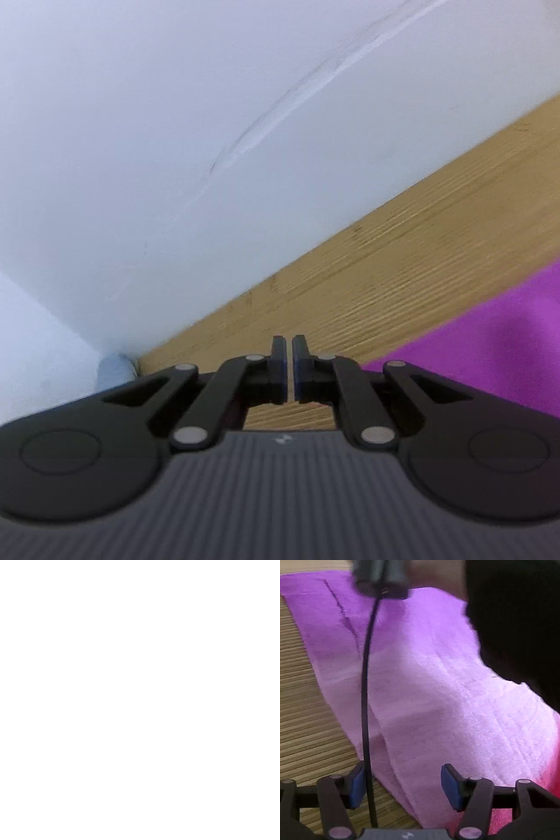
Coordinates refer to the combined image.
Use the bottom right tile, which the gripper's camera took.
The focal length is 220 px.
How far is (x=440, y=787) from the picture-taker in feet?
0.560

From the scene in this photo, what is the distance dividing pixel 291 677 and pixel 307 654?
32 millimetres

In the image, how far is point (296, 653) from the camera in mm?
191

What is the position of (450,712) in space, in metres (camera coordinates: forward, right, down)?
(0.223, 0.031, 0.012)

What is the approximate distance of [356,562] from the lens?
0.541ft

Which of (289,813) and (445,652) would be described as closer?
(289,813)

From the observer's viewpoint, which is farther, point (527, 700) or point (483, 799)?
point (527, 700)

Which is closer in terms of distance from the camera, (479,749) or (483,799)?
(483,799)

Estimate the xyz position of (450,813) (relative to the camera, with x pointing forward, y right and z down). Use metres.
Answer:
(0.160, 0.025, 0.090)

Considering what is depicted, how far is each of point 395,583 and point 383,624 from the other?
10.3cm

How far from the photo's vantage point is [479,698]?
10.09 inches

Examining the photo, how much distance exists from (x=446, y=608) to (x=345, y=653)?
23.2cm

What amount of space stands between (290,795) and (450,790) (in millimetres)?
79

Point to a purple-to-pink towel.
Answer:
(436,693)

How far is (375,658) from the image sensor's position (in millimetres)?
226

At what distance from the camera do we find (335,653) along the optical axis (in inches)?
8.26

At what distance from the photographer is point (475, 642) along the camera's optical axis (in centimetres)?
33.8

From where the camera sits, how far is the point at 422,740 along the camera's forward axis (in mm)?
190
